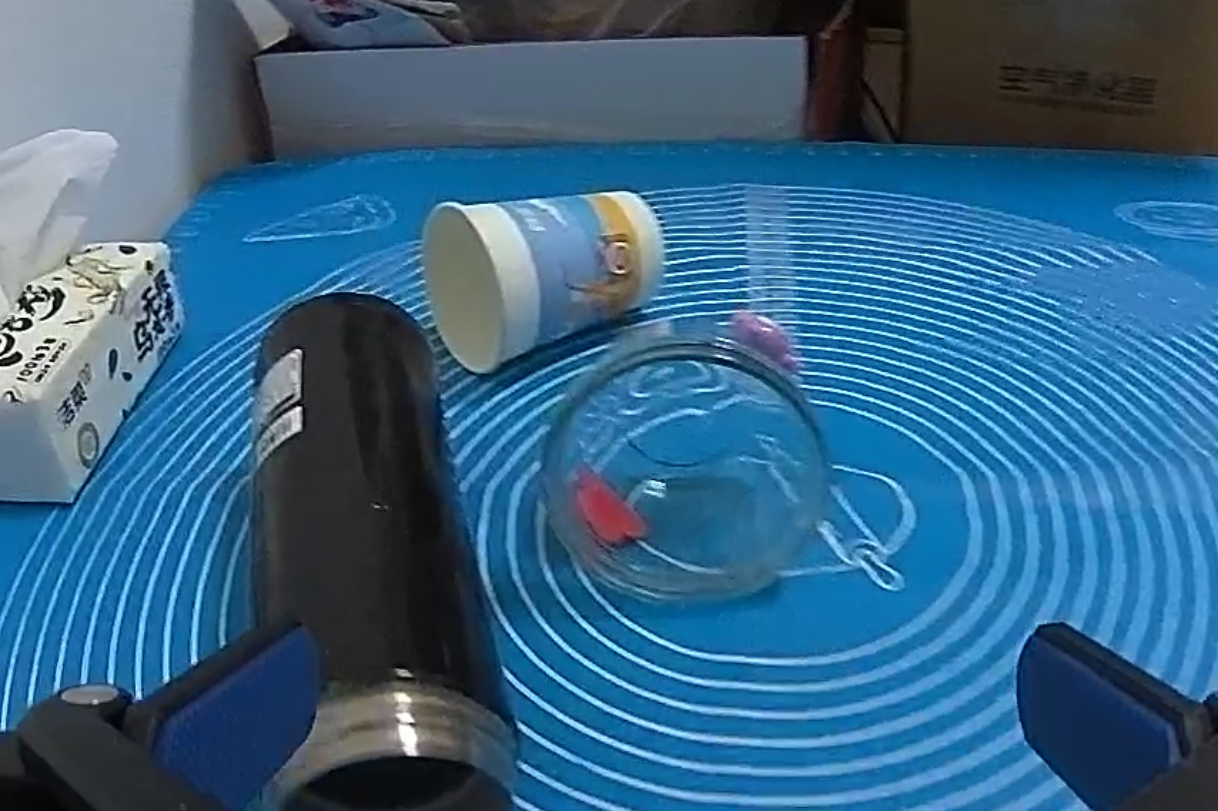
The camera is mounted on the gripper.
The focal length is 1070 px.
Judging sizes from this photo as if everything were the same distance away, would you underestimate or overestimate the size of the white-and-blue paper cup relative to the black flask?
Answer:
underestimate
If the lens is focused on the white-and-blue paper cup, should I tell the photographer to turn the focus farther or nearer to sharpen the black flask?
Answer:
nearer
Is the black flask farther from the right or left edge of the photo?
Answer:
right
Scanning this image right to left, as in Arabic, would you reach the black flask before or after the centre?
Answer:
after
